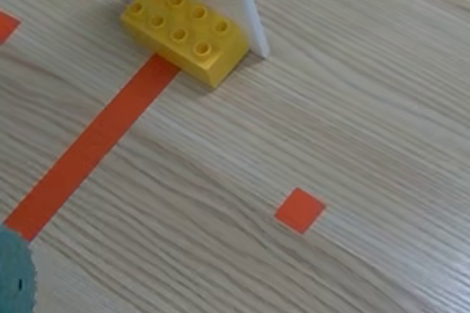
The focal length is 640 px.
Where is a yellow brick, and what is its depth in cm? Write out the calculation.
Location: (164, 20)
Edges: (133, 0), (235, 63)
Apparent size = √((235 - 133)² + (63 - 0)²) = 120 px
Physical size ≈ 6.7 cm
Distance = focal length × physical size / apparent size = 640 × 6.7 / 120 = 35.7 cm
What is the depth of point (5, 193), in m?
0.34
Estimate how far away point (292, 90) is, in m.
0.36
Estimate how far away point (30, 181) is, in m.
0.34
